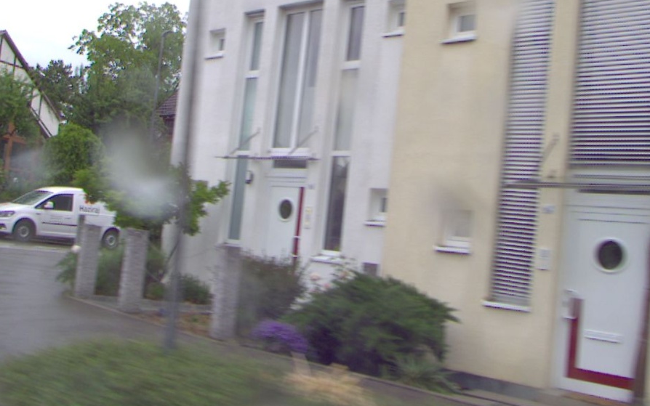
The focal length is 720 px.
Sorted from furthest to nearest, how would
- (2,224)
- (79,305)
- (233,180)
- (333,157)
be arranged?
(2,224), (233,180), (333,157), (79,305)

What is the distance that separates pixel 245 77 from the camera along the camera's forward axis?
12779mm

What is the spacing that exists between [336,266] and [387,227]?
923 millimetres

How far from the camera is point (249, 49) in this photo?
42.0ft

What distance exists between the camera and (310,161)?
11.4 meters

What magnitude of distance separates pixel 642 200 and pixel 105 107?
2987 centimetres

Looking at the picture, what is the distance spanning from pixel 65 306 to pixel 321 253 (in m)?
4.14

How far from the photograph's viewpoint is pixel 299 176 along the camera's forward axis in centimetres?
1175

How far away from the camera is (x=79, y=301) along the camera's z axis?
9105 millimetres

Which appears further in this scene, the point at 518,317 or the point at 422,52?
the point at 422,52

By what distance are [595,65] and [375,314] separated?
3828mm

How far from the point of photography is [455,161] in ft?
30.4

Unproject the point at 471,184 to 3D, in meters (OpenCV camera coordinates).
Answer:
(1.81, -0.22, 9.10)

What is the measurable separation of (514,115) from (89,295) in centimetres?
591

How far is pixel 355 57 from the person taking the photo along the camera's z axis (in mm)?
12600

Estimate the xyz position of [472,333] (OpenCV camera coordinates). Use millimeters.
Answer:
(1776, 1522, 8886)

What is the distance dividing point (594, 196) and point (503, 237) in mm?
1133

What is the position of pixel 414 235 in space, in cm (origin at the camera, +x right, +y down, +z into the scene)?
(115, 41, 952)

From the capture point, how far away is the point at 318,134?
1136 cm

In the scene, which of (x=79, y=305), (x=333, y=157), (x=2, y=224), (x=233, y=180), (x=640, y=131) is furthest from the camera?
(x=2, y=224)

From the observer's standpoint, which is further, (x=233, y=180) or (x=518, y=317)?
(x=233, y=180)

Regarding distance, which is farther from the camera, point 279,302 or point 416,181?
point 416,181

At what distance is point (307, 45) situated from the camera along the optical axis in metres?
12.0
